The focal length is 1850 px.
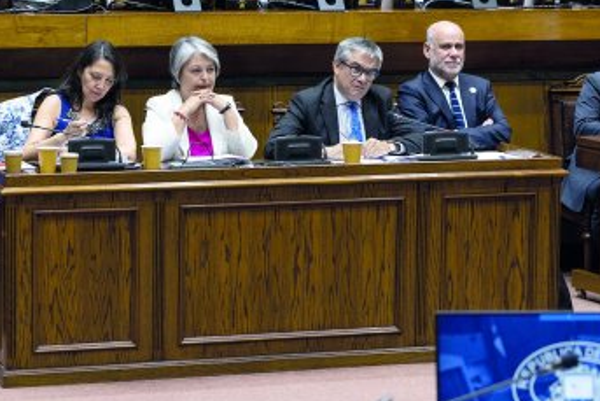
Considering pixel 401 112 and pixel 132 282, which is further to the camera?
pixel 401 112

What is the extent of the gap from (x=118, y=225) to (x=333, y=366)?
0.99 meters

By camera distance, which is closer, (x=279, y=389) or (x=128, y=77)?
(x=279, y=389)

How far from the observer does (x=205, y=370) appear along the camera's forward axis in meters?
6.66

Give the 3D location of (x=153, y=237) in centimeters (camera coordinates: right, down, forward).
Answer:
(-52, 13, 651)

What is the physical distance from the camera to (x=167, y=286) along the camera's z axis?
6544mm

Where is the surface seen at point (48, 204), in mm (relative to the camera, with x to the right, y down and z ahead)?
(-867, 12, 6347)

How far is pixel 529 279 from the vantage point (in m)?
6.97

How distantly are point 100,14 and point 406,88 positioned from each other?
1.32m

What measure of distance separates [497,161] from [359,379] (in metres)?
0.97

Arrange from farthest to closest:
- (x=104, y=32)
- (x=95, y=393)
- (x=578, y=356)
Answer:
(x=104, y=32) → (x=95, y=393) → (x=578, y=356)

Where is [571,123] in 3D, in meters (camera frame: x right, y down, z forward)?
(1.22, -0.35, 8.34)

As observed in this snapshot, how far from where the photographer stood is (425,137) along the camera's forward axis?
6905mm

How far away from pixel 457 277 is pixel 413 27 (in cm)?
165

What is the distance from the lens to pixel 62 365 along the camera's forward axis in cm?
648

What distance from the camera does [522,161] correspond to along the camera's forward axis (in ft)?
22.8

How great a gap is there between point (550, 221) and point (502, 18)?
164cm

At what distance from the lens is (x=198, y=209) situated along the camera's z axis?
6.53 metres

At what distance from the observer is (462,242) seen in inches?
271

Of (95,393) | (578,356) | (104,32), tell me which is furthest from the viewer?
(104,32)

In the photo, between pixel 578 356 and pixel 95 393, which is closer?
pixel 578 356

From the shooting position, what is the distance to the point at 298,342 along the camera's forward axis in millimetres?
6755

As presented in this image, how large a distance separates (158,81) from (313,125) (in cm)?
111
